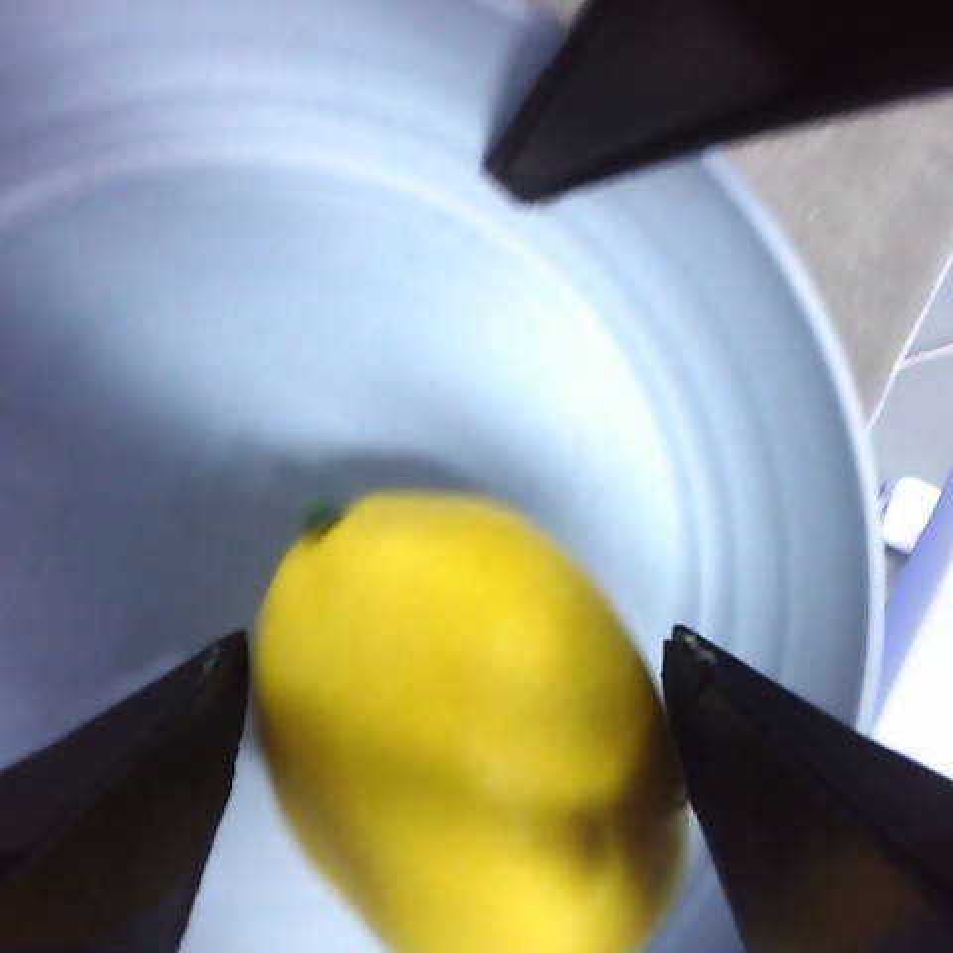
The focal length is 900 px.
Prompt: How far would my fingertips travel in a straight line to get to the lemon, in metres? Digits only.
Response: 0.023

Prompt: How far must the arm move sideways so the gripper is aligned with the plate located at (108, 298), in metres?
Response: 0.066 to the left

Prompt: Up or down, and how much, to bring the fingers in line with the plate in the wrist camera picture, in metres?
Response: 0.044 up

